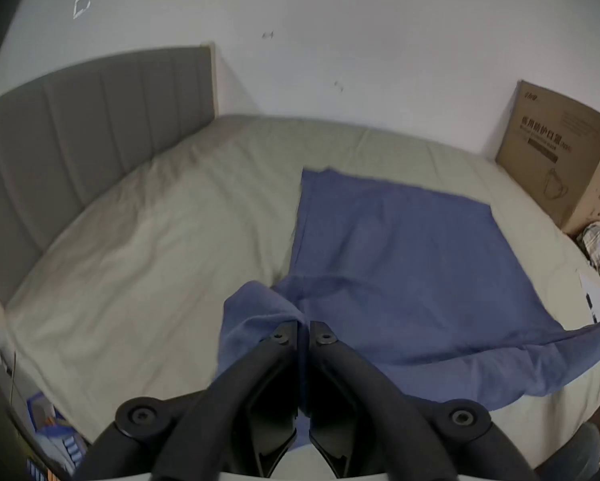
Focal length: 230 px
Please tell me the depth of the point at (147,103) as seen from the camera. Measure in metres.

0.511 m

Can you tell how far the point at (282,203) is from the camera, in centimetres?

43.8 cm

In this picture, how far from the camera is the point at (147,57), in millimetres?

427 mm

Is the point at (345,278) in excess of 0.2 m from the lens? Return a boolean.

true

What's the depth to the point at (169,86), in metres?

0.576 m

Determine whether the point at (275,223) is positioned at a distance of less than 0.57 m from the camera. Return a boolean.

true

